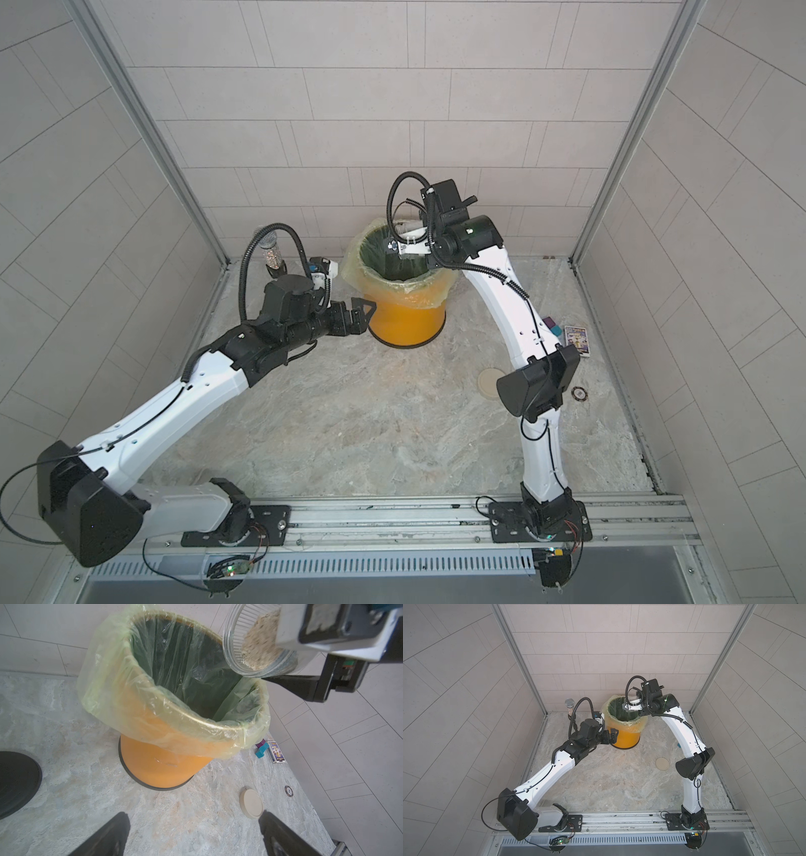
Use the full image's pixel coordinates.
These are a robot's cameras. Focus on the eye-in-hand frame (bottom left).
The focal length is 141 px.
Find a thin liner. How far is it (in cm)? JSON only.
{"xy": [104, 675], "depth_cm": 16.0}
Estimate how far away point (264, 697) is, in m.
0.221
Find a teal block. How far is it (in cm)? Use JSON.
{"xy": [261, 750], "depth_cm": 56.6}
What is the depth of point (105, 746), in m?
0.345
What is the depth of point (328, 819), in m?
0.573
